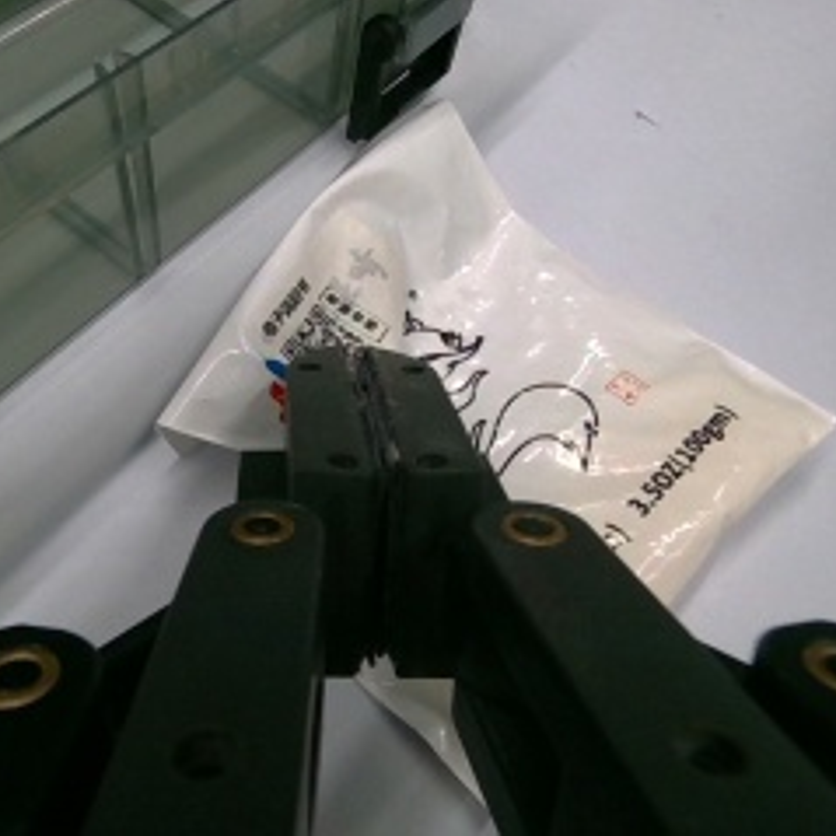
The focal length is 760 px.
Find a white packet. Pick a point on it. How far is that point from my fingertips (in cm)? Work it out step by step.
Where the fingertips would meet: pixel (375, 430), depth ≈ 11.2 cm
White packet: pixel (634, 428), depth ≈ 10.7 cm
Ahead = object depth − fingertip depth = 10.7 − 11.2 = -0.5 cm
Right of the fingertips ≈ 3.6 cm
Down from the fingertips ≈ 0.0 cm
Distance = √(ahead² + right² + down²) = √((-0.5)² + 3.6² + 0.0²) = 3.6 cm
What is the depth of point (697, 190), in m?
0.147
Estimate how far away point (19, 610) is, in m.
0.100
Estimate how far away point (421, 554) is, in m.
0.062
